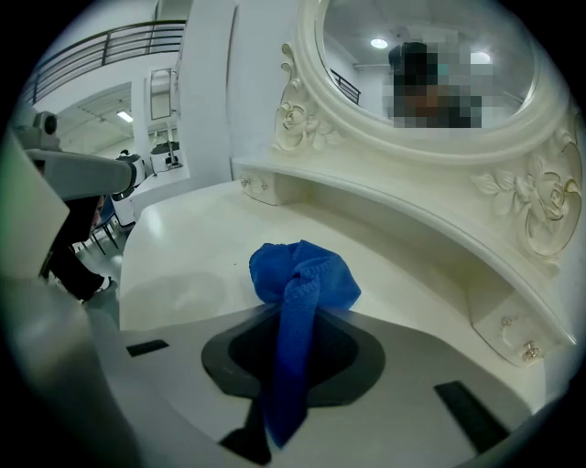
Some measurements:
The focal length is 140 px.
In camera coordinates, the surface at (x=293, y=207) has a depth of 30.8 cm.
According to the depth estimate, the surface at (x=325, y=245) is 21.1 cm from the camera.
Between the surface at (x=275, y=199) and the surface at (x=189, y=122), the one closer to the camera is the surface at (x=275, y=199).
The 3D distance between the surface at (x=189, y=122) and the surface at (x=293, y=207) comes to 72.9 cm.
